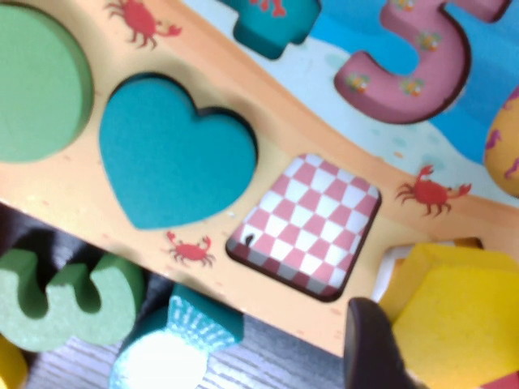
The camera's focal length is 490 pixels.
Q1. Set the gripper width for the teal heart at 179,162: how wide is it?
A1. 0.035 m

Q2. Tell me the distance from the camera to the teal heart at 179,162.
A2. 0.114 m

